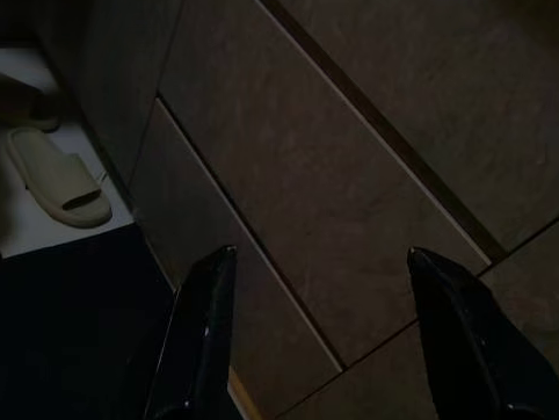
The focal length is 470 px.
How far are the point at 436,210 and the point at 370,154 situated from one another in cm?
8.0

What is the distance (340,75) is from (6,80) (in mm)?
834

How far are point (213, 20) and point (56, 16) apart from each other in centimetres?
54.0

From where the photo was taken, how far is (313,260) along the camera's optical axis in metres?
0.53

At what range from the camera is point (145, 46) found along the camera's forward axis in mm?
688

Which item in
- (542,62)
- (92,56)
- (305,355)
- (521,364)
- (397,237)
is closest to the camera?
(521,364)

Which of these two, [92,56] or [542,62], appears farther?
[92,56]

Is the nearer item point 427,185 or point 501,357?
point 501,357

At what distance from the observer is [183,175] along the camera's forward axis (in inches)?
27.49

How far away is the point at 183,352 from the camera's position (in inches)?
2.95

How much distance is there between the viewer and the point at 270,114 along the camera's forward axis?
1.702 ft

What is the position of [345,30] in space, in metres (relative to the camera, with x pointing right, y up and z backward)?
(0.059, 0.163, -0.418)

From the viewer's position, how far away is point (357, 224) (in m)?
0.47

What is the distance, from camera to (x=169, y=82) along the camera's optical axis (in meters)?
0.66

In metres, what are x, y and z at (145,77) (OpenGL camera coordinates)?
(-0.207, 0.205, -0.712)

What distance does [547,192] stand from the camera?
328mm

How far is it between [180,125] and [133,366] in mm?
625

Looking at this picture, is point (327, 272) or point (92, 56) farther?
point (92, 56)

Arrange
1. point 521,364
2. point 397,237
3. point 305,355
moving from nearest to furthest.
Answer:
point 521,364 → point 397,237 → point 305,355

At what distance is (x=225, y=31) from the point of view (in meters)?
0.54

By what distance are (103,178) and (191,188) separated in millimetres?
325

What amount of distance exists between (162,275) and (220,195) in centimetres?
28.1

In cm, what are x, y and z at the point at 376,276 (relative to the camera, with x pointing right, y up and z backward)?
(9.5, -6.5, -46.4)
